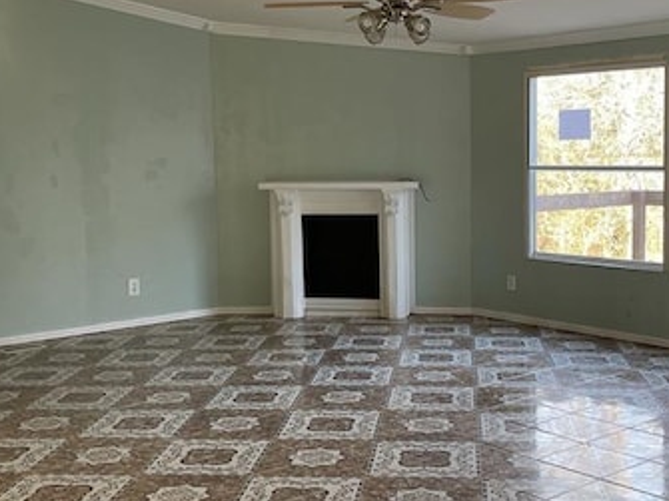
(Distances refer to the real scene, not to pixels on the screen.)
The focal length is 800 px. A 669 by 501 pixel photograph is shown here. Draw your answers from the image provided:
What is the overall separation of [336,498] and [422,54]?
14.2 ft

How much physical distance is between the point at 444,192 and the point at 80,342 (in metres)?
3.13

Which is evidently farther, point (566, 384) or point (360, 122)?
point (360, 122)

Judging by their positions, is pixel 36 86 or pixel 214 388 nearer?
pixel 214 388

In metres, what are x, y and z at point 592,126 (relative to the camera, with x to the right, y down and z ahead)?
(2.00, -0.96, 6.06)

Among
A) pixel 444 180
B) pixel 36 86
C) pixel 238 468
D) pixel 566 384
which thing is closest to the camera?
pixel 238 468

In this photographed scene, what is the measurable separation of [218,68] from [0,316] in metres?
2.53

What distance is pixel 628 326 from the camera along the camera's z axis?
19.6ft

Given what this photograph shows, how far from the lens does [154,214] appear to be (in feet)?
21.1

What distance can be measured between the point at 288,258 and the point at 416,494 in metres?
3.52

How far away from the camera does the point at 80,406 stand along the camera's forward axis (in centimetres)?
457

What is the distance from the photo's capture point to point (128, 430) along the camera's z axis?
4189 millimetres

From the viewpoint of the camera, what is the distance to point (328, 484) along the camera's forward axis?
11.4 feet

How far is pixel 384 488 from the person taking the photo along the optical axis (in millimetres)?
3420

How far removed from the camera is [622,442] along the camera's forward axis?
3.87 meters

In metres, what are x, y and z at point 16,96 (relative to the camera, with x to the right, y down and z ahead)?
(-2.24, -1.10, 5.72)

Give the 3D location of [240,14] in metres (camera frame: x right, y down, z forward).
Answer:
(-0.73, -1.83, 6.13)

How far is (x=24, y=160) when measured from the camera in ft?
19.1

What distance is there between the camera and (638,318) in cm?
590

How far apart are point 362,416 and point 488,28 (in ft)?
10.3

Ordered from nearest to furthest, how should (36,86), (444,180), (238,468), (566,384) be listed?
(238,468) < (566,384) < (36,86) < (444,180)

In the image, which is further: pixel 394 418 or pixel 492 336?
pixel 492 336

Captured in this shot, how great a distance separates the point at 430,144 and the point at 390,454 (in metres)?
3.57
